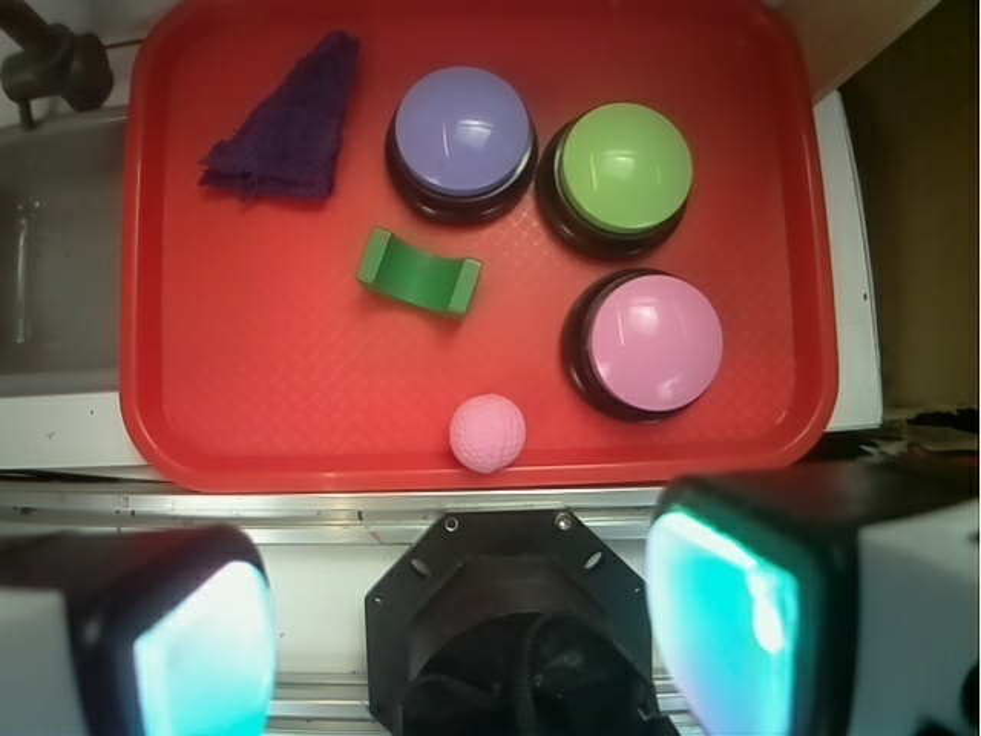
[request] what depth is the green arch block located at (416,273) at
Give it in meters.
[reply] 0.291 m.
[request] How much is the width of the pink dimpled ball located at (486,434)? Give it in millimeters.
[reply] 43 mm.
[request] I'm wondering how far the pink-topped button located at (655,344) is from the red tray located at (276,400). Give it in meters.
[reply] 0.220 m.
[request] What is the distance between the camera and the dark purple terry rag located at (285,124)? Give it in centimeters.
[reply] 29.1 cm.
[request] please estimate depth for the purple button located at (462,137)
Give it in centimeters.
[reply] 27.4 cm.
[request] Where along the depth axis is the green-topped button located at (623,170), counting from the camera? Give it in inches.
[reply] 11.0 in.
